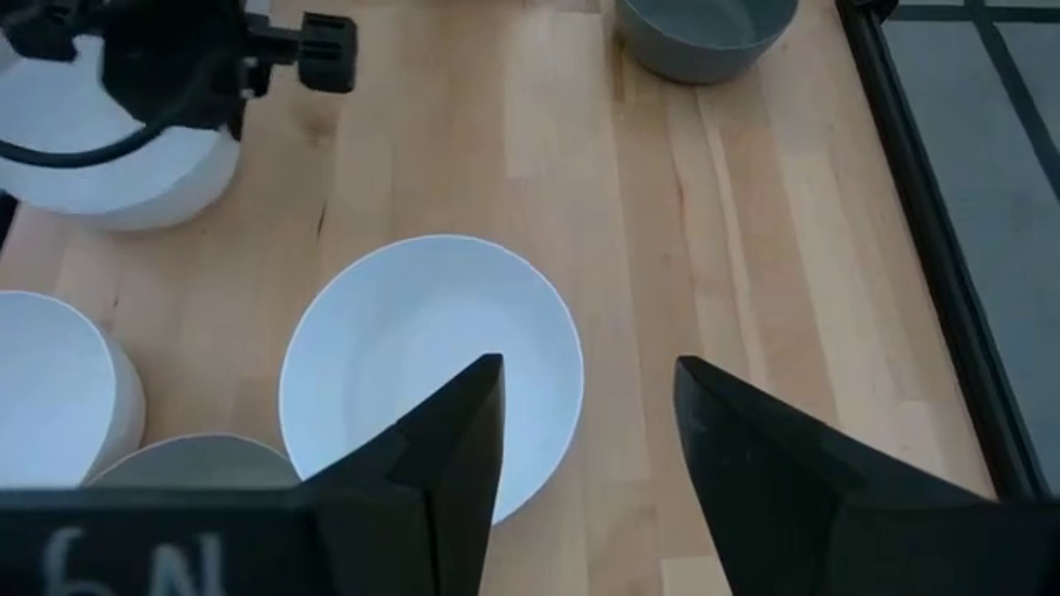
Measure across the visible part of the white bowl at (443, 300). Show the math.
Real size: about 16.0 cm
Edges: (293, 335), (580, 402)
Apparent size = sqrt((580 - 293)^2 + (402 - 335)^2) = 295 px
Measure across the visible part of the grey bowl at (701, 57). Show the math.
Real size: about 12.1 cm
Edges: (626, 42), (772, 42)
Apparent size = 772 - 626 = 146 px
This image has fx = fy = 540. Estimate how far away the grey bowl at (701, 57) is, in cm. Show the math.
Depth = focal length * real size / apparent size = 540 * 12.1 / 146 = 44.8 cm
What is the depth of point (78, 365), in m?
0.351
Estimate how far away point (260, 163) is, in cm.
42.9
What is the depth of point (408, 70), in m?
0.474
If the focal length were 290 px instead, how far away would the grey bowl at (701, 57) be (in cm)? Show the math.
Depth = focal length * real size / apparent size = 290 * 12.1 / 146 = 24.0 cm
